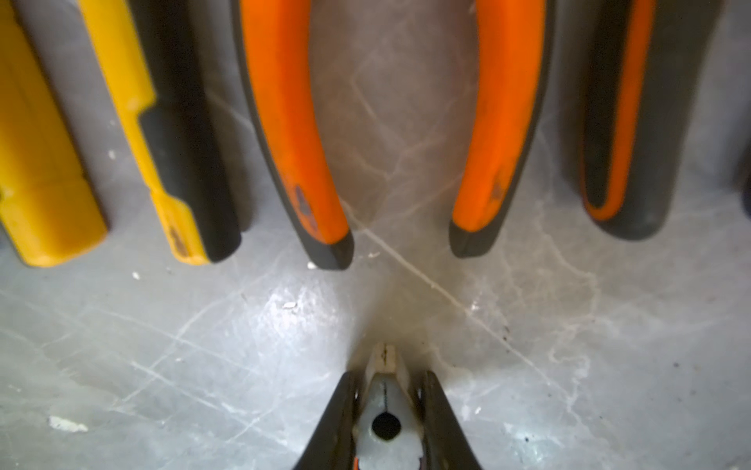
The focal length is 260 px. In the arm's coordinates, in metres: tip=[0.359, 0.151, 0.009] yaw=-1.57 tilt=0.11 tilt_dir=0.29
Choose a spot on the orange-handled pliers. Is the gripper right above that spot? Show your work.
Orange-handled pliers: pixel (514, 25)
Where the gripper would land: (384, 387)
Error right in the image ~ 0.021 m
Error up in the image ~ 0.096 m
Image right, in the arm's axes = (cos(yaw), sin(yaw)) = (cos(-1.57), sin(-1.57)) = (0.001, -1.000)
Image up, in the arm's axes = (-sin(yaw), cos(yaw)) = (1.000, 0.001)
Move = error right * image right + error up * image up = 0.021 * (0.001, -1.000) + 0.096 * (1.000, 0.001) = (0.096, -0.021) m
Target = tip + move = (0.359, 0.151) + (0.096, -0.021) = (0.455, 0.130) m
Length of the move = sqrt(0.096**2 + (-0.021)**2) = 0.098 m
Lined up (within 0.02 m)? 0.098 >= 0.02, so no
